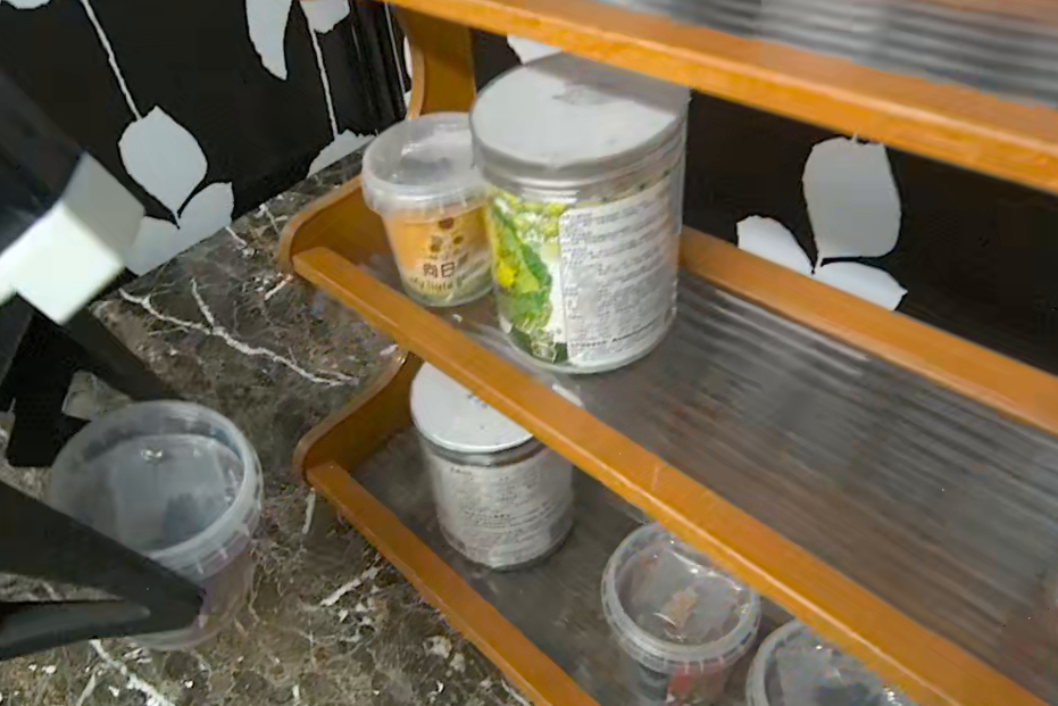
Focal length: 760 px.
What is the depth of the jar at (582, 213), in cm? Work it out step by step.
Real size ≈ 7.6 cm
Edge pixels: (490, 208), (681, 219)
Size in the image = √((681 − 490)² + (219 − 208)²) = 191 px
Distance = focal length × real size ÷ size in the image = 760 × 7.6 ÷ 191 = 30.2 cm
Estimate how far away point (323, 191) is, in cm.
79.2
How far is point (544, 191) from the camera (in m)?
0.280
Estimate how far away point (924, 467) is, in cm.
28.5
